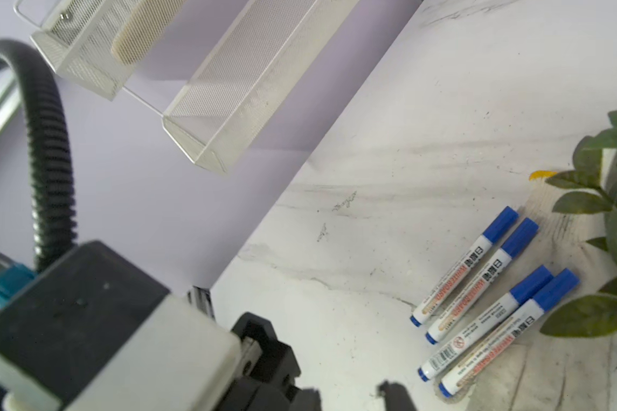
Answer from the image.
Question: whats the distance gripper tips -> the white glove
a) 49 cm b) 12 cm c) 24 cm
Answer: c) 24 cm

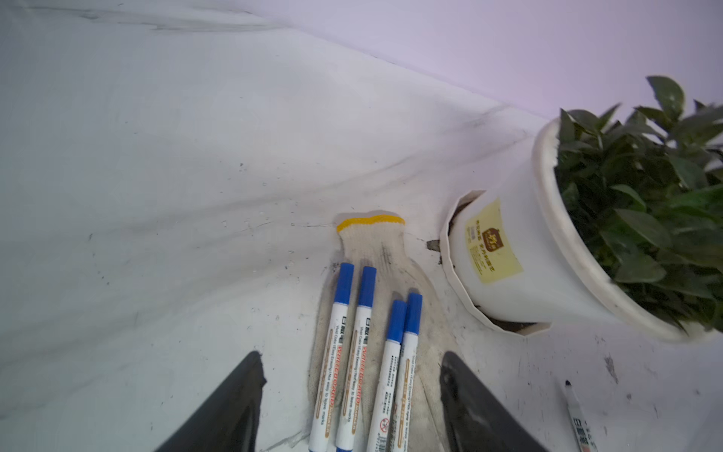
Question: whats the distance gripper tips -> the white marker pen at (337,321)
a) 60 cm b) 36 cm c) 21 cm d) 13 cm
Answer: d) 13 cm

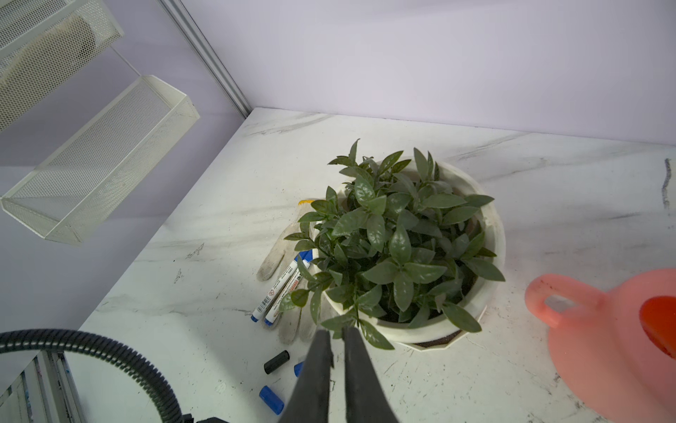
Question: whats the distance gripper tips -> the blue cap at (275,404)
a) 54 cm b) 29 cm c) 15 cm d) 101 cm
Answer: b) 29 cm

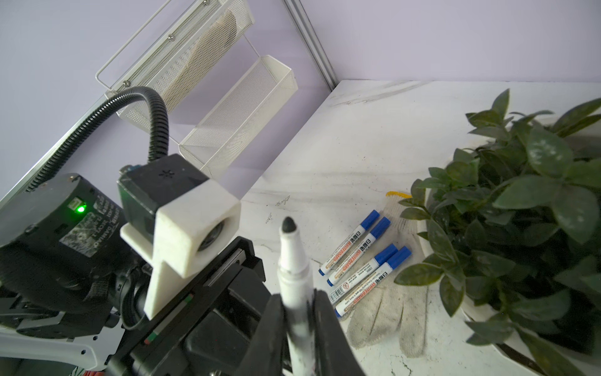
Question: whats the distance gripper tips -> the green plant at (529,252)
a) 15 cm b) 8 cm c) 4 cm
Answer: a) 15 cm

